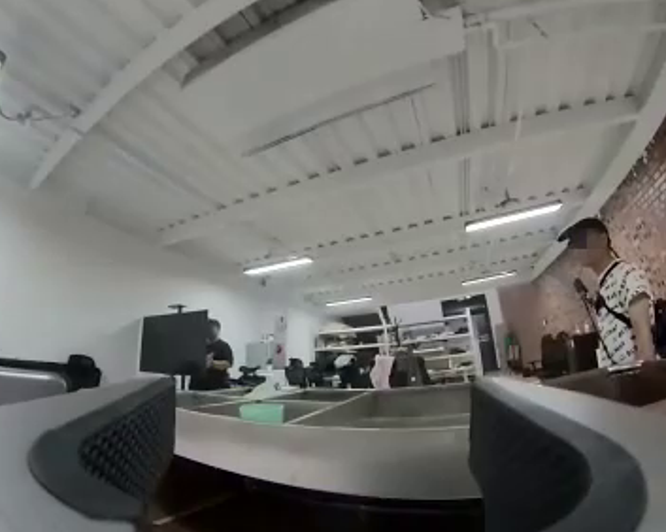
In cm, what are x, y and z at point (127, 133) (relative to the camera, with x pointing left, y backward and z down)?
(176.1, -193.8, -110.3)

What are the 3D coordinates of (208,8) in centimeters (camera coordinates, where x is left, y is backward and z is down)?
(66.6, -109.1, -136.6)

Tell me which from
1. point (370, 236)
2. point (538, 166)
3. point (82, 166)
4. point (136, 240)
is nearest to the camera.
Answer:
point (82, 166)

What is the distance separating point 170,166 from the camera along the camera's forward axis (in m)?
2.448

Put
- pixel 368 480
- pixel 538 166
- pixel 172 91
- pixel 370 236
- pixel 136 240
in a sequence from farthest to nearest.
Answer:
1. pixel 370 236
2. pixel 136 240
3. pixel 538 166
4. pixel 172 91
5. pixel 368 480

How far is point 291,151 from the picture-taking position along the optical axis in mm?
2448

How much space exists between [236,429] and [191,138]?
8.044 feet

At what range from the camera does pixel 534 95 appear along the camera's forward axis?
187.9cm

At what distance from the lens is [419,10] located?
1.017m

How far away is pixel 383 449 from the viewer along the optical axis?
0.290 metres

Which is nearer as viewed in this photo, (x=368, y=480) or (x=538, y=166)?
(x=368, y=480)

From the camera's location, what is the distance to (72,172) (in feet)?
7.445

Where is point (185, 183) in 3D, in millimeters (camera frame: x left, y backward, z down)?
(1586, -2762, -862)

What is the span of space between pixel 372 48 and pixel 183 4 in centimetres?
111.3

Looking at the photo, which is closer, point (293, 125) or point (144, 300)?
point (293, 125)

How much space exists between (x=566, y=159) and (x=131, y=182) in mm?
4990

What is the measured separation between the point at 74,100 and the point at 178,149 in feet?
3.212

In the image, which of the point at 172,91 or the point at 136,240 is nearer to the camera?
the point at 172,91

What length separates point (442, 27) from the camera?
1.097 meters

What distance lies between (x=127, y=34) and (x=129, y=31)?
0.033 meters

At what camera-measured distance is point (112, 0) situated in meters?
0.948

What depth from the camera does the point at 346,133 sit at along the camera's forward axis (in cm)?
226.4

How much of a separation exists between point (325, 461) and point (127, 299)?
4012 millimetres
